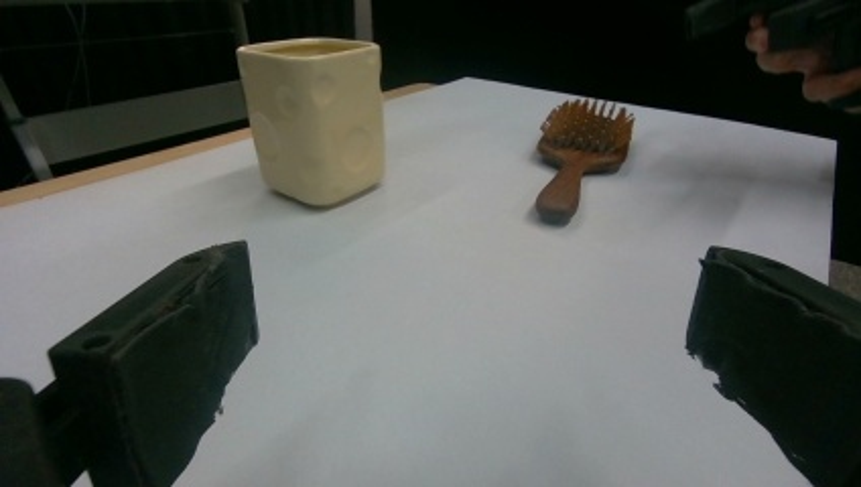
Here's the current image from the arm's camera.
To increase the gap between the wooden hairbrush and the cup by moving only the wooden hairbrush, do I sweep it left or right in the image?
Right.
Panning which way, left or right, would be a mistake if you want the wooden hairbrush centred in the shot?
Left.
